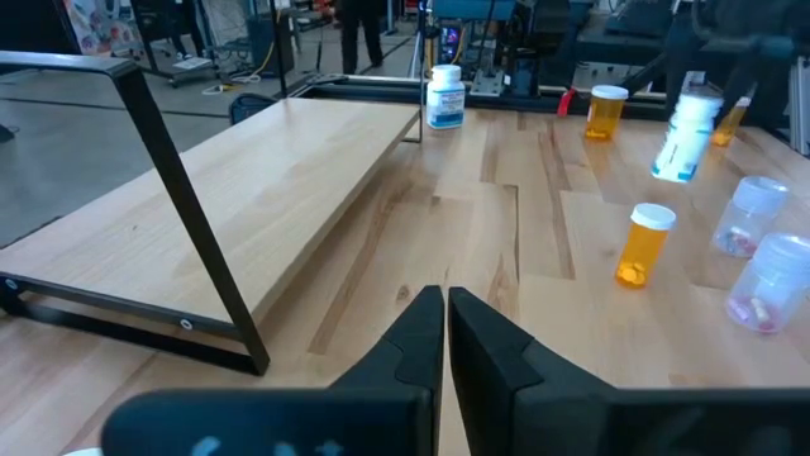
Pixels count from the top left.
Which is closest to the pincers, the orange medicine bottle near (653, 217) or the black frame rail near (119, 69)?
Answer: The black frame rail
